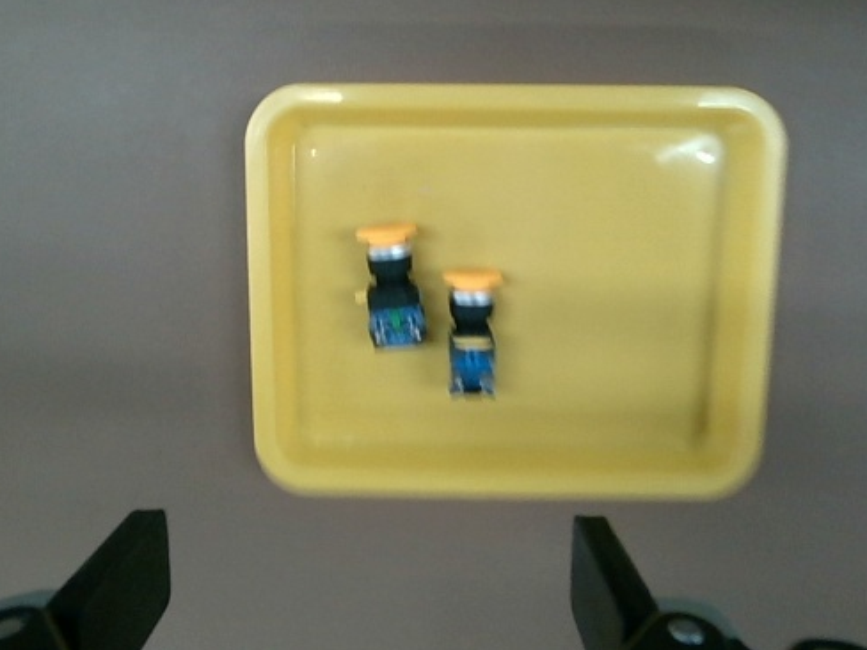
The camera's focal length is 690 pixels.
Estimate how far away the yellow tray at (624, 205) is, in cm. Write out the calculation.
Actual size ≈ 33.3 cm
Opposite edges: (251, 289), (772, 293)
Size in pixels = sqrt((772 - 251)^2 + (293 - 289)^2) = 521 px
Depth = focal length * actual size / size in pixels = 690 * 33.3 / 521 = 44.1 cm
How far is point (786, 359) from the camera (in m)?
0.47
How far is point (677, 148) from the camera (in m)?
0.45
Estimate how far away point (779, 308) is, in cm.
46.1
